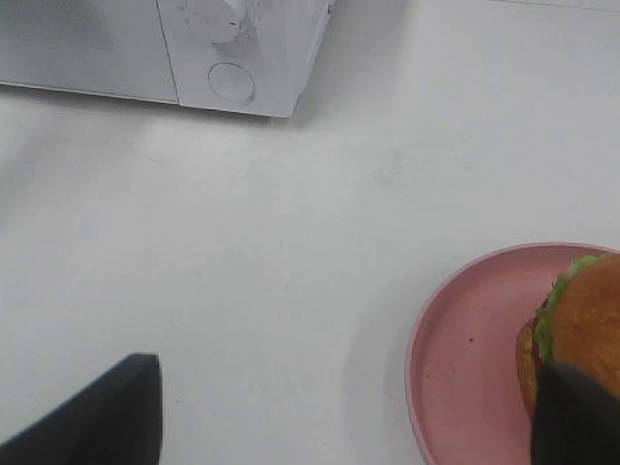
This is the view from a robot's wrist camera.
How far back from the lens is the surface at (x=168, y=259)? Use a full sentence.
The distance between the lens and the surface at (x=168, y=259) is 18 in.
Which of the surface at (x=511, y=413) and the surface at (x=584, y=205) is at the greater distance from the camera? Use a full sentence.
Between the surface at (x=584, y=205) and the surface at (x=511, y=413), the one that lies farther from the camera is the surface at (x=584, y=205).
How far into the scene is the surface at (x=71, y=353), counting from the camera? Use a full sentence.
The surface at (x=71, y=353) appears at a camera distance of 16 in.
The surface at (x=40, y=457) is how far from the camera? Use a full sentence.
The surface at (x=40, y=457) appears at a camera distance of 3 in.
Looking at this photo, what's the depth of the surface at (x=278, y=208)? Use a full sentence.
The surface at (x=278, y=208) is at a depth of 19 in.
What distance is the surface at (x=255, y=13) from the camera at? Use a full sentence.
The surface at (x=255, y=13) sits 18 in from the camera.
